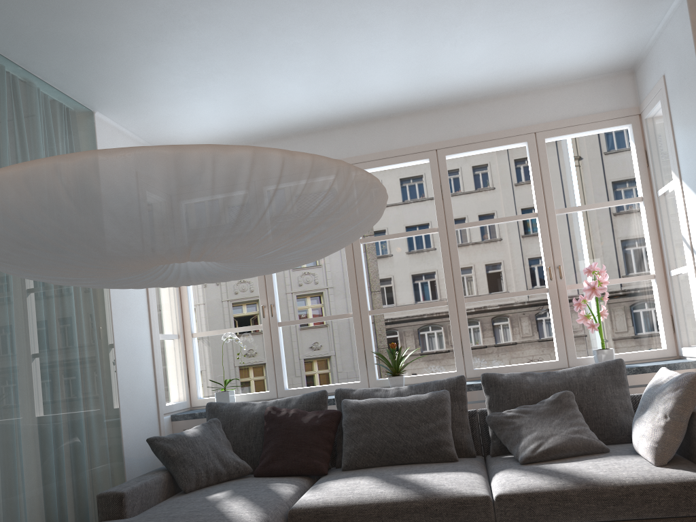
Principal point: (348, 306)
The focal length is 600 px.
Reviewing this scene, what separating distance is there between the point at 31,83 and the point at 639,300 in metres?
52.3

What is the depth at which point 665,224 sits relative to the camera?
15.1 meters

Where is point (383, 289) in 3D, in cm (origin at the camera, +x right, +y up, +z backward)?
(363, 166, -6118)

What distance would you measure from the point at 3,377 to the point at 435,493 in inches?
80.9

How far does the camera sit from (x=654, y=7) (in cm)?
330

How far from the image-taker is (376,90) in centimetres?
395

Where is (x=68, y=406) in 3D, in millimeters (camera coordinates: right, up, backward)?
(-1478, -533, -3184)

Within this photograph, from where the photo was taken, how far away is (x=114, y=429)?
3.56 metres

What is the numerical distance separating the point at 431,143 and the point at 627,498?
272 cm

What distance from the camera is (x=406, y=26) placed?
3208 millimetres

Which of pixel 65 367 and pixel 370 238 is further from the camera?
pixel 370 238

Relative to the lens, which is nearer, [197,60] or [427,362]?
[197,60]

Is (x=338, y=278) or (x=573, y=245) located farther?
(x=338, y=278)

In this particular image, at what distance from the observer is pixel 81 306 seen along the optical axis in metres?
3.40

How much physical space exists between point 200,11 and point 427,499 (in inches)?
99.1

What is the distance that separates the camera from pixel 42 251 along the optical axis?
5.54ft

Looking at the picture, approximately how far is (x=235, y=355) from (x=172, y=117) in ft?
201

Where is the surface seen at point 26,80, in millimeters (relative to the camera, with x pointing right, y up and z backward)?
(-1704, 1195, -3183)

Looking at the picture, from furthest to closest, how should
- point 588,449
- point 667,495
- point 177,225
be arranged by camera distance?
point 588,449 > point 667,495 > point 177,225

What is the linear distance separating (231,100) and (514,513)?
9.64 feet

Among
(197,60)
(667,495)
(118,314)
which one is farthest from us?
(118,314)

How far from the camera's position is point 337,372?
200 feet

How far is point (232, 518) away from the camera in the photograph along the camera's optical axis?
8.71ft
